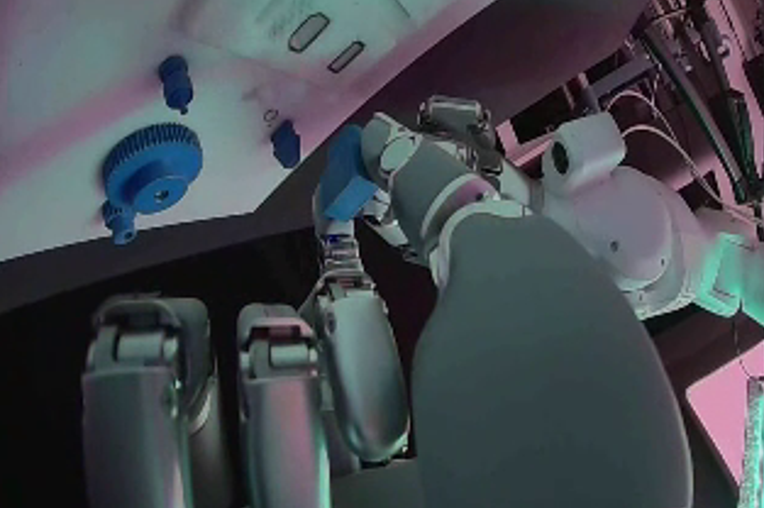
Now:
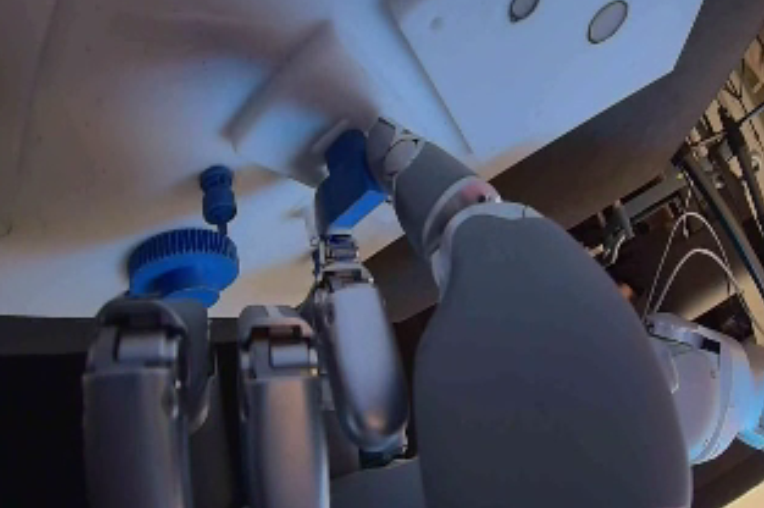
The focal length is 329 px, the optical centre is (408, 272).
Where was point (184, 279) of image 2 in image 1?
[154, 172]
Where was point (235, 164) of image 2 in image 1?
[188, 51]
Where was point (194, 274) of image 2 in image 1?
[162, 167]
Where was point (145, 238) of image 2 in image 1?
[115, 142]
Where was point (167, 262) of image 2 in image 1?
[137, 159]
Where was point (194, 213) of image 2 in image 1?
[156, 101]
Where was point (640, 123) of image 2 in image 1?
out of view
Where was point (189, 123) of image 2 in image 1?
[145, 19]
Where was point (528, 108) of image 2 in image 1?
out of view
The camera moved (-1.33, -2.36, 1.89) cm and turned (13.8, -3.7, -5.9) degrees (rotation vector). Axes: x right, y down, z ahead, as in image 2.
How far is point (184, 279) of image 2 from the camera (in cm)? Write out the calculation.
Same point in image 1: (154, 172)
Lens distortion: too large to triangulate
Estimated depth ≈ 13.9 cm
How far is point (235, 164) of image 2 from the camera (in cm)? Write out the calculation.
Same point in image 1: (188, 51)
Lens distortion: too large to triangulate
Estimated depth ≈ 12.0 cm
